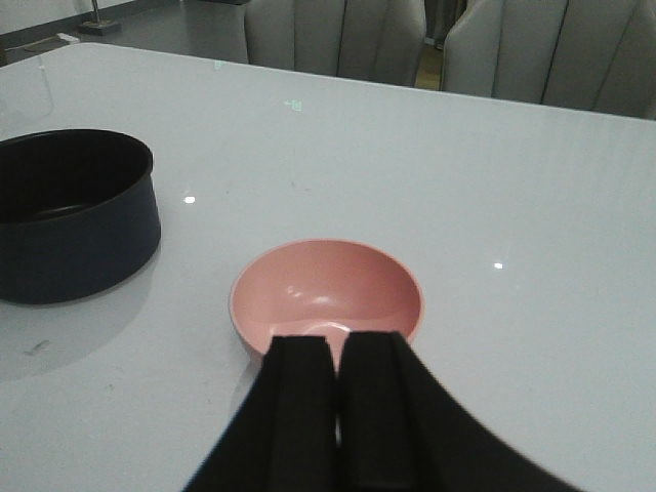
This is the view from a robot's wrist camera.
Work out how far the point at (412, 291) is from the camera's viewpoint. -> 36.7 centimeters.
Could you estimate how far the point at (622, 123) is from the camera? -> 73.0 centimeters.
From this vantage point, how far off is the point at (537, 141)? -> 68.4 centimeters.
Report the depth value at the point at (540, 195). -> 57.1 centimeters.
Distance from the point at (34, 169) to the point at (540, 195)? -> 53.2 centimeters.
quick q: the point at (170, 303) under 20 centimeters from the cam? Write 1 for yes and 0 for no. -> 0
